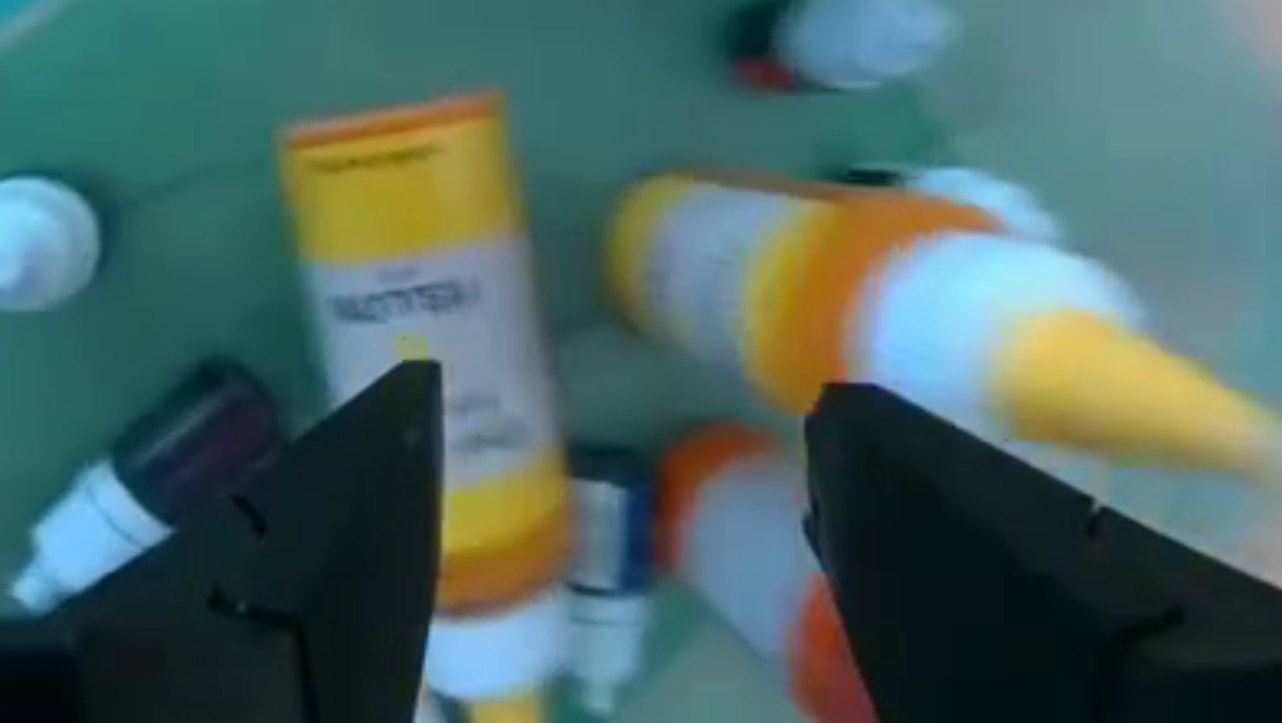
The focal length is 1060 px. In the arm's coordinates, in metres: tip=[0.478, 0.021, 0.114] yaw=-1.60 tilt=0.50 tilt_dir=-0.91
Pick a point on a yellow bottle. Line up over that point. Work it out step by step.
Yellow bottle: pixel (397, 175)
Spot straight below the gripper: (460, 339)
Gap right in the image ≈ -0.011 m
Gap up in the image ≈ 0.025 m
Image right, in the arm's axes = (cos(yaw), sin(yaw)) = (cos(-1.60), sin(-1.60)) = (-0.029, -1.000)
Image up, in the arm's axes = (-sin(yaw), cos(yaw)) = (1.000, -0.029)
Move = gap right * image right + gap up * image up = -0.011 * (-0.029, -1.000) + 0.025 * (1.000, -0.029) = (0.025, 0.010) m
Goal = tip + move = (0.478, 0.021) + (0.025, 0.010) = (0.503, 0.031) m
Length of the move = sqrt(0.025^2 + 0.010^2) = 0.027 m
Lined up before the move (within 0.02 m)? 0.027 >= 0.02, so no
